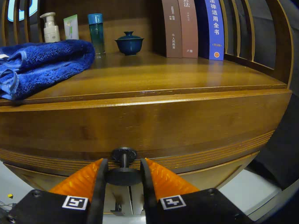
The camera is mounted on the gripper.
camera-to-point (x=115, y=64) distance = 237 millimeters
the countertop at pixel (x=156, y=74) depth from viewpoint = 171 millimeters
viewer distance to point (x=96, y=150) = 130 millimeters
the pump bottle at pixel (x=50, y=28) z distance from camera = 249 millimeters
farthest of the folded blue towel at pixel (x=35, y=65) and the small tube at pixel (x=71, y=27) = the small tube
farther item, point (x=122, y=126) vs the teal bottle at pixel (x=96, y=33) = the teal bottle at pixel (x=96, y=33)
farther item, the dark lidded cup at pixel (x=129, y=43) vs point (x=11, y=91) = the dark lidded cup at pixel (x=129, y=43)
